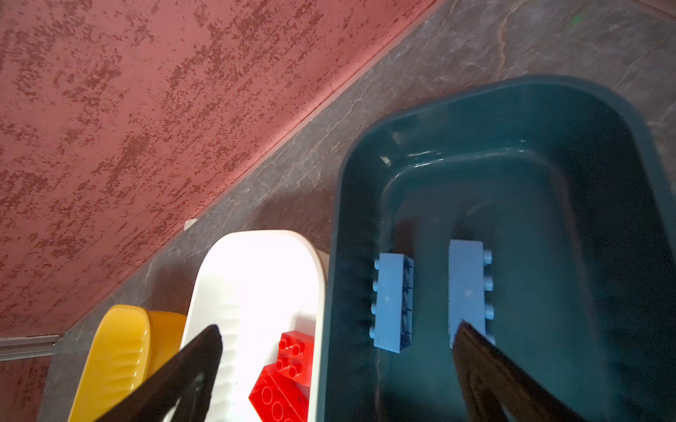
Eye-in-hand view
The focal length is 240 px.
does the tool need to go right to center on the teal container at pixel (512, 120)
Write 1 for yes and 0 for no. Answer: 1
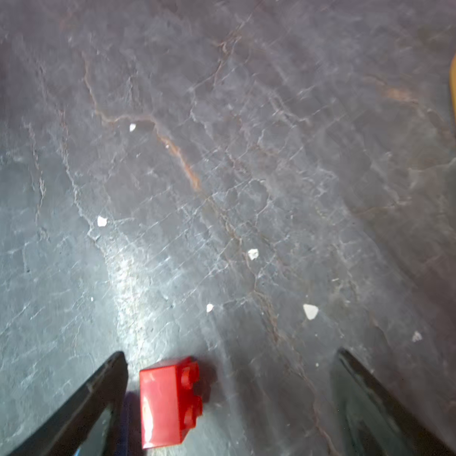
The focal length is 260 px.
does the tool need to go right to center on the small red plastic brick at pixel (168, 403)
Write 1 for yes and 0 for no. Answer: 0
